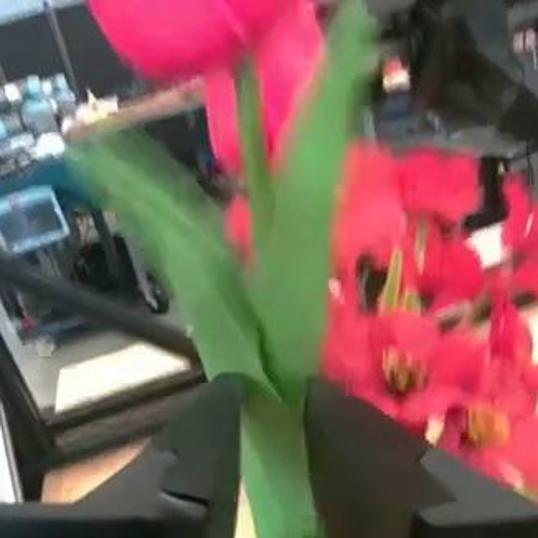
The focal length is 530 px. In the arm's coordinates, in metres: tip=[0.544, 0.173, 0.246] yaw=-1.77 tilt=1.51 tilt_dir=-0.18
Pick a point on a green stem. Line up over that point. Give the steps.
Green stem: pixel (271, 396)
Going straight down, the gripper lands at: (274, 390)
Gap right in the image ≈ -0.001 m
Gap up in the image ≈ 0.001 m
Image right, in the arm's axes = (cos(yaw), sin(yaw)) = (cos(-1.77), sin(-1.77)) = (-0.198, -0.980)
Image up, in the arm's axes = (-sin(yaw), cos(yaw)) = (0.980, -0.198)
Move = gap right * image right + gap up * image up = -0.001 * (-0.198, -0.980) + 0.001 * (0.980, -0.198) = (0.001, 0.001) m
Goal = tip + move = (0.544, 0.173) + (0.001, 0.001) = (0.545, 0.174) m
Distance to move = sqrt(0.001^2 + 0.001^2) = 0.001 m
Lined up before moving (within 0.02 m)? 0.001 < 0.02, so yes
